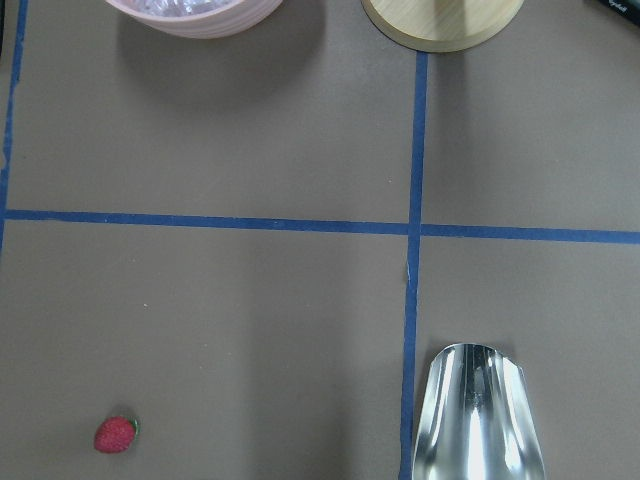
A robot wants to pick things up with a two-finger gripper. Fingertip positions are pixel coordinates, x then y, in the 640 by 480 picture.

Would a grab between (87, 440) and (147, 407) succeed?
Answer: Yes

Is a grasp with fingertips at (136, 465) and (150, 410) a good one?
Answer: No

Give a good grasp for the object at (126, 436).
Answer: [[107, 406], [134, 458]]

